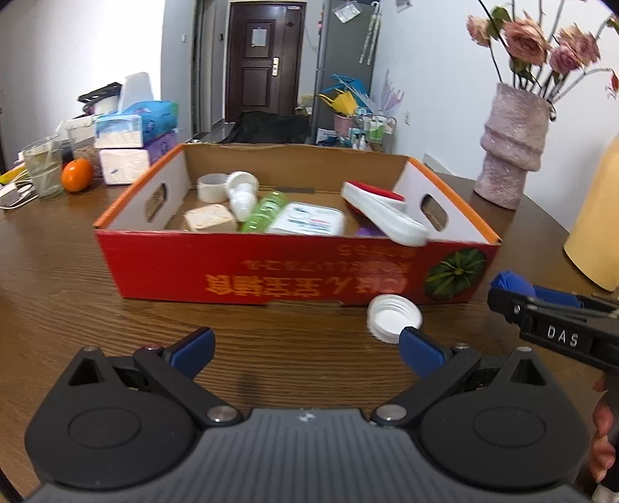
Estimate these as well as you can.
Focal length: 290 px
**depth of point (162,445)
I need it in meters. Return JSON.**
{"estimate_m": 0.04}

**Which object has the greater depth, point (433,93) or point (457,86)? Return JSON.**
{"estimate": "point (433,93)"}

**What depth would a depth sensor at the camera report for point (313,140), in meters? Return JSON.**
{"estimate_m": 2.90}

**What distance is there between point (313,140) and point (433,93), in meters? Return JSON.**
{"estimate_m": 1.79}

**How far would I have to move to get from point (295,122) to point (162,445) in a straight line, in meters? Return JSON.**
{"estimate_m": 1.70}

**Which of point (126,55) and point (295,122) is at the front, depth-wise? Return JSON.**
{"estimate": "point (295,122)"}

